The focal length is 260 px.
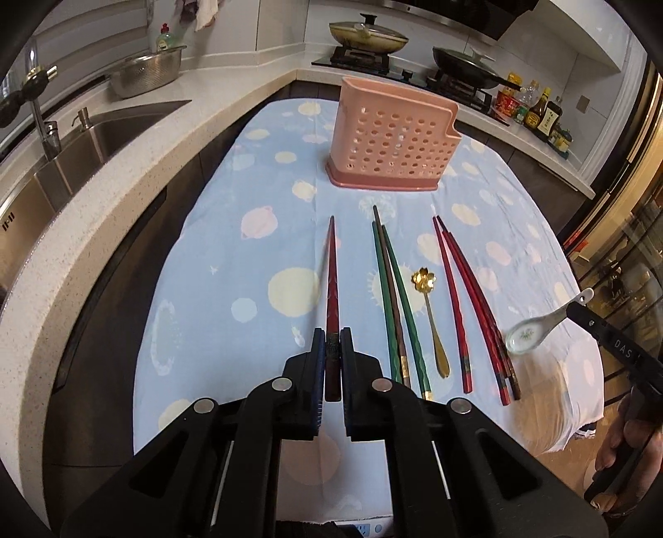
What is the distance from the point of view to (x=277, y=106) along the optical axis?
1.611ft

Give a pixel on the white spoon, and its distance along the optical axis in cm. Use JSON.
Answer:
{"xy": [535, 329], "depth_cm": 20.9}

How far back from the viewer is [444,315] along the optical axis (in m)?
0.250

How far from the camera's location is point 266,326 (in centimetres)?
21.5

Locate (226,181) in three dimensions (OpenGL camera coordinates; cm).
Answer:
(-14.6, 11.9, -31.4)

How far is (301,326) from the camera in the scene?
0.221 meters

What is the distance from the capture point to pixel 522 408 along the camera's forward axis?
0.629 ft

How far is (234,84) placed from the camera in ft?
1.467

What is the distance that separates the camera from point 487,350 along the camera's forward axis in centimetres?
23.2

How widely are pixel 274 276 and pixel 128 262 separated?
0.187 m

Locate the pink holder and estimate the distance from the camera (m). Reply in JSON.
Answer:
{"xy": [392, 143], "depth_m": 0.292}

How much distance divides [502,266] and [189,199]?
1.593 feet

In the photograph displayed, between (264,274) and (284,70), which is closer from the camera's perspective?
(264,274)

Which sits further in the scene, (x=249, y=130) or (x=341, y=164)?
(x=249, y=130)

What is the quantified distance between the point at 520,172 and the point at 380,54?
71.2cm

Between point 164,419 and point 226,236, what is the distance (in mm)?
198

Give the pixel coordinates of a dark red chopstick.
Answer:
(332,273)

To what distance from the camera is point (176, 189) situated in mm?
305

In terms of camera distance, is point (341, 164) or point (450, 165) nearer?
point (341, 164)

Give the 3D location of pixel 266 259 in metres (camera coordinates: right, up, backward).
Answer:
(-0.068, 0.009, -0.255)
